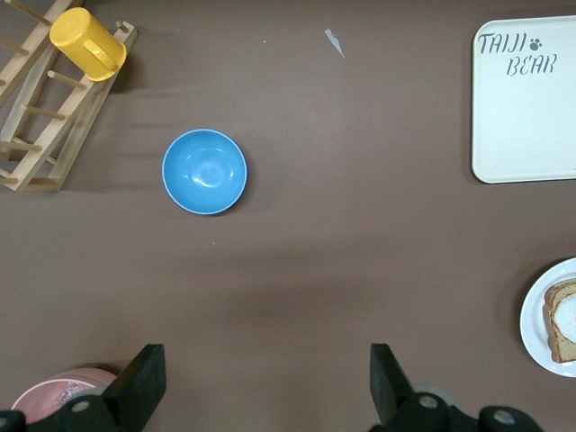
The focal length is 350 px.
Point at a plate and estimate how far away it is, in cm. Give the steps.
Location: (525, 58)
Edge pixels: (523, 19), (523, 180)
Span in pixels = 180 - 19 = 161 px
Physical span ≈ 26.4 cm
Depth = focal length * physical span / span in pixels = 350 * 26.4 / 161 = 57.4 cm
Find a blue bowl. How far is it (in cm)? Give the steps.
Location: (204, 171)
Edge pixels: (174, 141), (234, 201)
Span in pixels = sqrt((234 - 174)^2 + (201 - 141)^2) = 85 px
Physical span ≈ 13.5 cm
Depth = focal length * physical span / span in pixels = 350 * 13.5 / 85 = 55.6 cm
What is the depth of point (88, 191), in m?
0.605
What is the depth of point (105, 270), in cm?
62.3
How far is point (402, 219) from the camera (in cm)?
61.2
